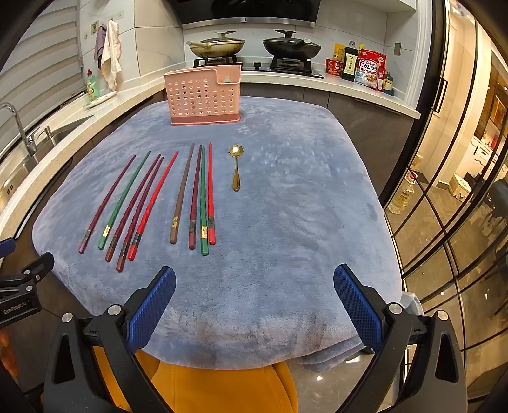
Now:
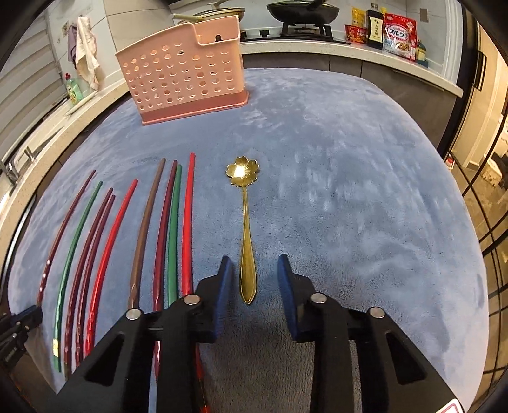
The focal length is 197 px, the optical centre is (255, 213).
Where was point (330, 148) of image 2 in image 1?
[279, 145]
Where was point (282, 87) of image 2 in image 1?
[262, 112]
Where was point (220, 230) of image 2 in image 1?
[225, 170]
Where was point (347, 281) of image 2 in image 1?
[277, 188]
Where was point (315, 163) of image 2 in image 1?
[270, 150]
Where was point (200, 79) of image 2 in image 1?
[215, 103]
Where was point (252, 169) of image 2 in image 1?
[241, 150]
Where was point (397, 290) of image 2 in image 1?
[302, 194]
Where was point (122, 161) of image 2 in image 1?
[163, 143]
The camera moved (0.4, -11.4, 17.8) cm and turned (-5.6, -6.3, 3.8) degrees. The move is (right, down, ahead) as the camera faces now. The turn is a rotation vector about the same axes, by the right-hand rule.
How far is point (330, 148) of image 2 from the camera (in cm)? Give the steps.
In image 1: (279, 145)
Lens distortion: too large to triangulate
Depth ≈ 18.3 cm
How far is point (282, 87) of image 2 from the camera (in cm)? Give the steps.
In image 1: (262, 112)
Lens distortion: too large to triangulate
Depth ≈ 29.5 cm
